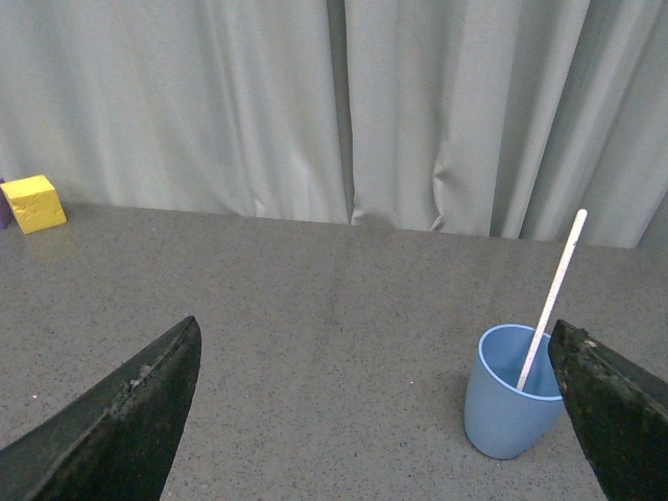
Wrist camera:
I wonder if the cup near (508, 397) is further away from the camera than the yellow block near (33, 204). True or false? False.
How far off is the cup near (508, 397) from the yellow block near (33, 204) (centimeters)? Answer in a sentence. A string stretched from the yellow block near (33, 204) to the cup near (508, 397) would measure 67.8 cm.
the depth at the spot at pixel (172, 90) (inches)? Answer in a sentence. The distance from the camera to the spot at pixel (172, 90) is 23.4 in.
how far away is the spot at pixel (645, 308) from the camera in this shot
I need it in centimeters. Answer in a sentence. In camera coordinates, the spot at pixel (645, 308) has a depth of 57.2 cm.
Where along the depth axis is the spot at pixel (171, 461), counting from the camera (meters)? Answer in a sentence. The camera sees the spot at pixel (171, 461) at a depth of 0.086 m.
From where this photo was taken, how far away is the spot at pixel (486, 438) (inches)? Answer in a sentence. The spot at pixel (486, 438) appears at a camera distance of 13.9 in.
